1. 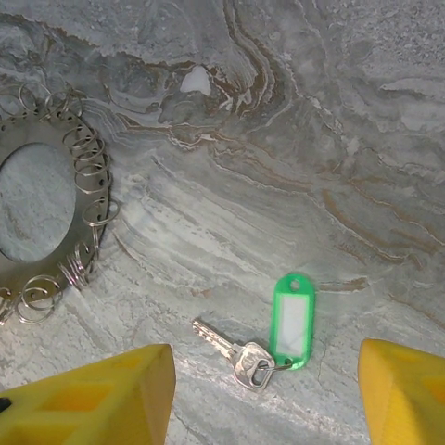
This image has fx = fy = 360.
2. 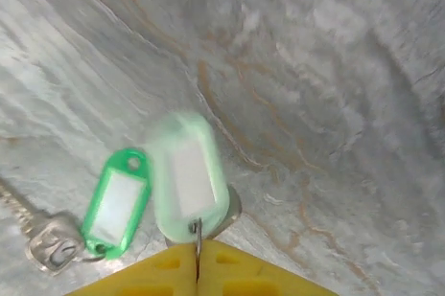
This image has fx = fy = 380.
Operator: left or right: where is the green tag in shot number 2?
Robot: left
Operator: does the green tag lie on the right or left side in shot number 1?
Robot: right
